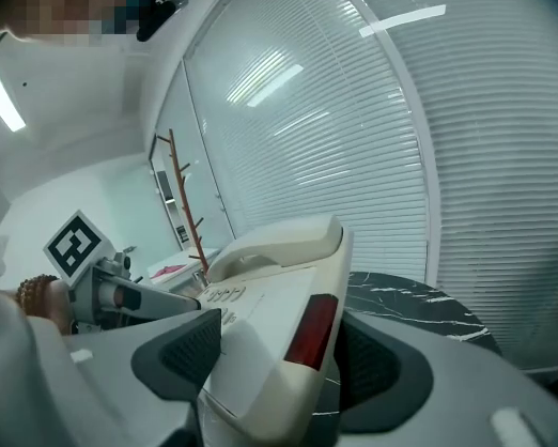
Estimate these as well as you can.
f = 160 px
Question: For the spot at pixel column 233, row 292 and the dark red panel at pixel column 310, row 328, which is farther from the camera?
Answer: spot at pixel column 233, row 292

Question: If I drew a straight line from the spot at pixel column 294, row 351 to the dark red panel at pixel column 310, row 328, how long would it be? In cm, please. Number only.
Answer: 1.2

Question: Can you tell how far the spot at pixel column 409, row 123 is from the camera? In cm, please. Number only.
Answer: 36.3

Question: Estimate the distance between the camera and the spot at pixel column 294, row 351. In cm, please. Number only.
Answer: 5.4

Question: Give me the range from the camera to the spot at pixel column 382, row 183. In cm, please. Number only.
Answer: 48.2

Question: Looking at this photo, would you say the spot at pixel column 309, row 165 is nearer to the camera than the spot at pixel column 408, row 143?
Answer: nope

